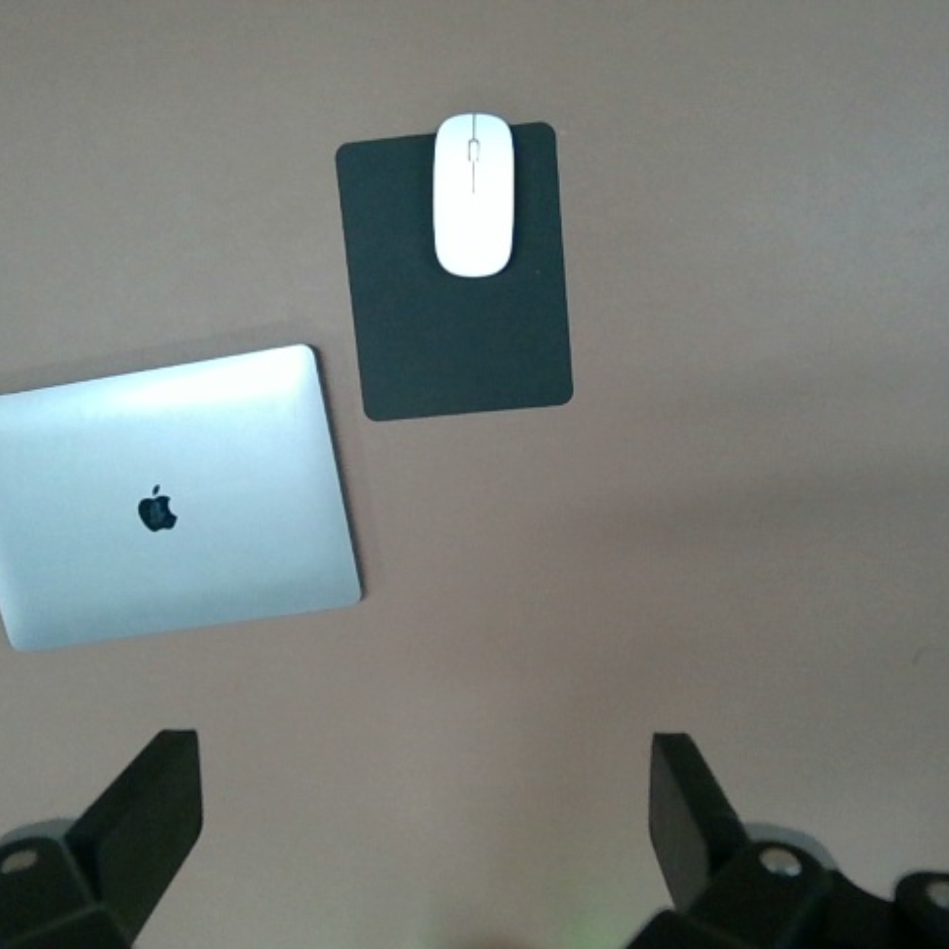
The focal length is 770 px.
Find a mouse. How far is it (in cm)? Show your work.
Pixel: (473, 178)
Endpoints: (473, 113), (473, 277)
Span in pixels = 277 − 113 = 164 px
Physical span ≈ 11.3 cm
Depth = focal length × physical span / span in pixels = 770 × 11.3 / 164 = 53.1 cm
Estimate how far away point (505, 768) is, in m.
0.660
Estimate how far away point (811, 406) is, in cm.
59.7
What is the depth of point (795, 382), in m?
0.594
